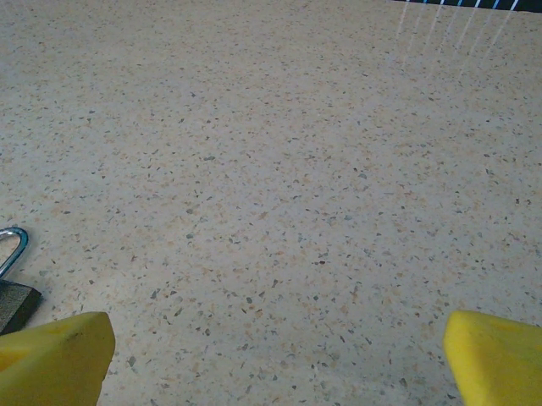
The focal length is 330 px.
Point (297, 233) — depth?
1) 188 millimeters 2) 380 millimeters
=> 1
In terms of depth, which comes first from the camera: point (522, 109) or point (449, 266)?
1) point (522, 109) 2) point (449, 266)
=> 2
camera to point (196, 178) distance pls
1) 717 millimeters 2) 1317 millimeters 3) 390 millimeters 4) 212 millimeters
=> 4
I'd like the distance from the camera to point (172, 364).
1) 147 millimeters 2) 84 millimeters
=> 1
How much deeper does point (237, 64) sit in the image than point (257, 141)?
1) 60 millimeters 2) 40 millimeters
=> 1
